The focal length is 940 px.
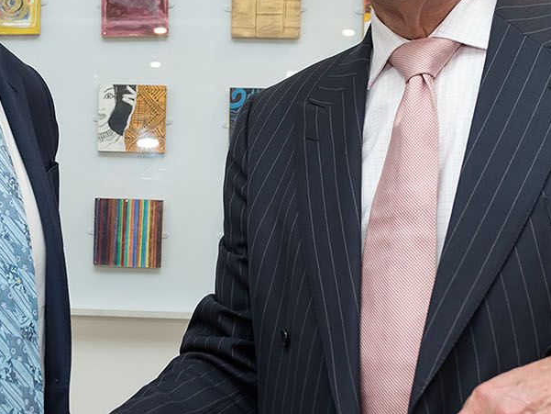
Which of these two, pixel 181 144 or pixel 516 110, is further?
pixel 181 144

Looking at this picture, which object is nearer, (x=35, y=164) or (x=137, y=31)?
(x=35, y=164)

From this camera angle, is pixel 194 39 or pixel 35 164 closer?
pixel 35 164

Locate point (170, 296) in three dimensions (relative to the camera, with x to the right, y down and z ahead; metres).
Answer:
(-0.28, 0.23, 2.45)

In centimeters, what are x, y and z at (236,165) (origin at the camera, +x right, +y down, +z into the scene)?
(-7, -8, 176)

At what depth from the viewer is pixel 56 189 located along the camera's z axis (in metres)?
1.72

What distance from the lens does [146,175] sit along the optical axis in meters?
2.43

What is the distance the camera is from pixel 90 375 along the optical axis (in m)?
2.48

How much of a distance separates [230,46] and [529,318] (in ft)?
4.41

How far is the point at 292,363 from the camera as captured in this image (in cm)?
149

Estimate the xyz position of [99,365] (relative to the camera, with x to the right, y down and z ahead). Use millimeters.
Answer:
(-467, 419, 2482)

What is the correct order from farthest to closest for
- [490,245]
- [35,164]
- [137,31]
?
[137,31]
[35,164]
[490,245]

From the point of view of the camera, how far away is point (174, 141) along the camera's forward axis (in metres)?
2.44

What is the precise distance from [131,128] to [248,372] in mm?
938

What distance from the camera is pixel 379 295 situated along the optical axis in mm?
1396

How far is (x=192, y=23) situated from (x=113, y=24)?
0.21 meters

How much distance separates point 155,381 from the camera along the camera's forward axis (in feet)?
5.59

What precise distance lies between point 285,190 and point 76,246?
1009 millimetres

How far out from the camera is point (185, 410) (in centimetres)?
162

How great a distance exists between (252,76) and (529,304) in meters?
1.29

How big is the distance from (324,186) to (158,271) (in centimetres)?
104

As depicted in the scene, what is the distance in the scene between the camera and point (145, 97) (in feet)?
7.95

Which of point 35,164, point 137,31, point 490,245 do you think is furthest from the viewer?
point 137,31
